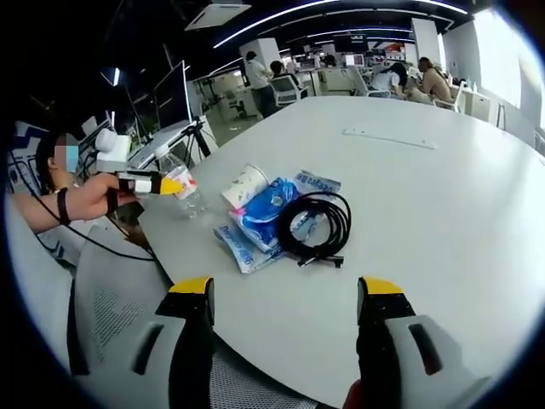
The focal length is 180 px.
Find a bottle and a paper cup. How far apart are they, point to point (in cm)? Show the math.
Bottle: at (173, 168), depth ~ 29.6 cm
Paper cup: at (252, 181), depth ~ 32.4 cm
Gap in the image plane ~ 15.6 cm
Depth gap = 32.4 - 29.6 = 2.8 cm
Straight-line distance = sqrt(gap in the image plane**2 + depth gap**2) = sqrt(15.6**2 + 2.8**2) = 15.8 cm
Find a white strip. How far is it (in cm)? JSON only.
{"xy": [237, 60], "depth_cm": 397.4}
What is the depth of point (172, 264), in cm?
27.9
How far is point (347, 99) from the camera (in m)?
0.851
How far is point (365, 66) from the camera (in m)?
2.294
